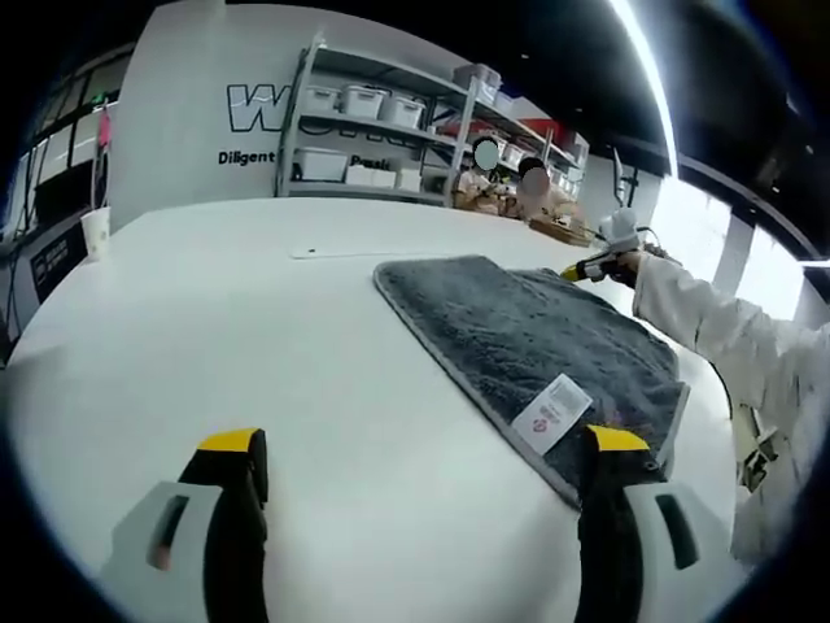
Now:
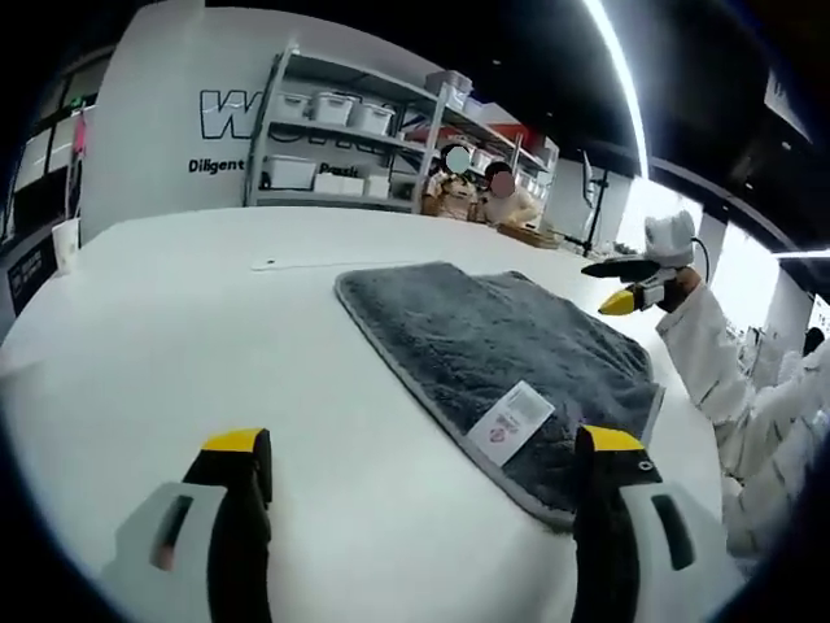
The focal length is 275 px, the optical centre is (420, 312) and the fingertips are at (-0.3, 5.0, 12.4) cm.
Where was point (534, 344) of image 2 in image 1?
[569, 339]
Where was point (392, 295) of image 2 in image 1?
[433, 286]
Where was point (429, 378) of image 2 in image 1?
[474, 369]
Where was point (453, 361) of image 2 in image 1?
[496, 353]
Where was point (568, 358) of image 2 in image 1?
[601, 354]
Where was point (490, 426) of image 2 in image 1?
[533, 416]
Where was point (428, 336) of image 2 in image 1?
[471, 328]
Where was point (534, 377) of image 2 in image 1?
[572, 370]
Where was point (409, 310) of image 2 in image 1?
[450, 302]
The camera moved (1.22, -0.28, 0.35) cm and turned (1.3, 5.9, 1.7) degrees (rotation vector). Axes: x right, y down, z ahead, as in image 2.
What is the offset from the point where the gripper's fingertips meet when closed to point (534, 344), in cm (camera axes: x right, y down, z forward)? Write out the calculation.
Same point in image 1: (569, 339)
Lens distortion: too large to triangulate
Estimated depth ≈ 25.8 cm
Right of the camera ≈ 11.5 cm
Down from the camera ≈ 3.2 cm
Offset = (right, down, depth) - fingertips = (11.5, 3.2, 25.8) - (-0.3, 5.0, 12.4) = (11.8, -1.8, 13.4) cm
Between the fingers? no
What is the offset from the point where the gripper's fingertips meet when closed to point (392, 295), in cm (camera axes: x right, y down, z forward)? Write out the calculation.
Same point in image 1: (433, 286)
Lens distortion: small
With the camera's turn undone = (433, 286) rotated by (-1.3, -5.9, -1.7) degrees = (404, 292)
Parallax in x = 404 - 392 = 12 px
Pixels from centre = 404 - 420 = -16 px
Depth = (focal length * move right - pixels from centre * move ahead) / parallax = (275 * 1.22 - (-16) * 0.35) / 12 = (335.5 - (-5.6)) / 12 = 341.1 / 12 = 28.4 cm
Right of the camera = (x - centre x) * depth / focal length = (392 - 420) * 28.4 / 275 = -2.9 cm
Down from the camera = (y - centre y) * depth / focal length = (295 - 312) * 28.4 / 275 = -1.8 cm
Offset = (right, down, depth) - fingertips = (-2.9, -1.8, 28.4) - (-0.3, 5.0, 12.4) = (-2.6, -6.8, 16.0) cm
Between the fingers? no
